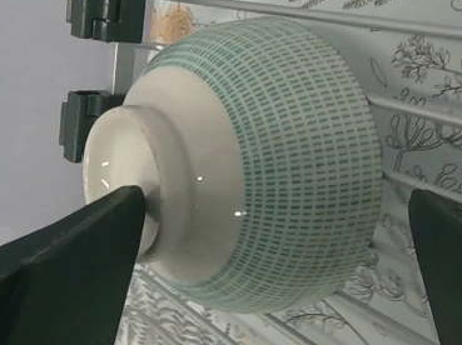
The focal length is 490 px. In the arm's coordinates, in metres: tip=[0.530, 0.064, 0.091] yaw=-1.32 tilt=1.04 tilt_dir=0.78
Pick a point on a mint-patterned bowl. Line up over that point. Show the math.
Mint-patterned bowl: pixel (244, 134)
Where the gripper would land: (276, 198)
Gap right in the picture ≈ 0.002 m
Gap up in the picture ≈ 0.020 m
Picture right, in the arm's axes = (cos(yaw), sin(yaw)) = (cos(-1.32), sin(-1.32)) = (0.248, -0.969)
Picture up, in the arm's axes = (-sin(yaw), cos(yaw)) = (0.969, 0.248)
Move = gap right × picture right + gap up × picture up = 0.002 × (0.248, -0.969) + 0.020 × (0.969, 0.248) = (0.020, 0.003) m
Goal = tip + move = (0.530, 0.064) + (0.020, 0.003) = (0.550, 0.067) m
Length of the move = √(0.020² + 0.003²) = 0.02022 m
Lined up before the move (within 0.02 m)? 0.02022 ≥ 0.02, so no
